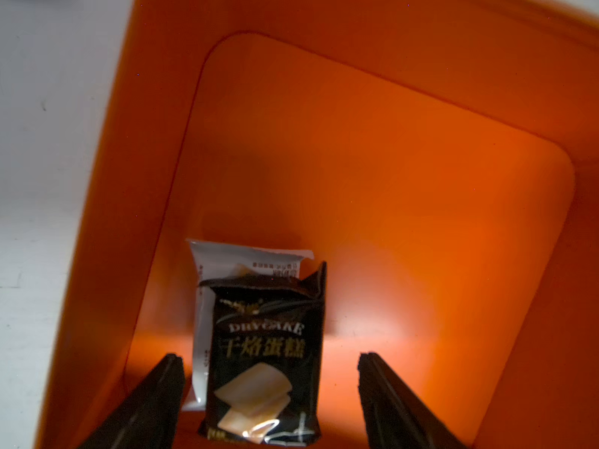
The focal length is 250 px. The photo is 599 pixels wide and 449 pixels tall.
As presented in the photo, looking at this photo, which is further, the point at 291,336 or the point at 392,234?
the point at 392,234

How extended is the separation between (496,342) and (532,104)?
10.6 centimetres

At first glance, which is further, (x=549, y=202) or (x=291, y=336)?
(x=549, y=202)

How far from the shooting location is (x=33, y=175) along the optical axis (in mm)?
106

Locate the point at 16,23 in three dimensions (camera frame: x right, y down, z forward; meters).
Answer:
(-0.126, -0.084, 0.098)

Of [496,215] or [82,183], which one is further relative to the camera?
[496,215]

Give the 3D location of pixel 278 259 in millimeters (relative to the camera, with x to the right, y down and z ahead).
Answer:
(-10, 14, 110)

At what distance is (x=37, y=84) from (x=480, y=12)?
0.170 meters

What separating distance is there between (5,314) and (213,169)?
4.94 inches

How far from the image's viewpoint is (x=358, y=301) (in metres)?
0.130

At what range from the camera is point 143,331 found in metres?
0.120

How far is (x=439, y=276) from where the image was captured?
13.4 cm

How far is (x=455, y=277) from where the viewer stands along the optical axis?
0.135m

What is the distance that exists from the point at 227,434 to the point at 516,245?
0.500 ft

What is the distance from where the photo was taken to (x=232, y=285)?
3.87 inches

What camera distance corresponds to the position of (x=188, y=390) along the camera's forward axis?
11.6 centimetres

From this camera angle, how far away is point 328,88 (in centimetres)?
11.6

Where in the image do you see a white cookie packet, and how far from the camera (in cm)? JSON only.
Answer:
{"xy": [215, 265], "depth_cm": 10.3}

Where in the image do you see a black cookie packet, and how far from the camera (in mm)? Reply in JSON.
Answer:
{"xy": [263, 363], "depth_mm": 95}
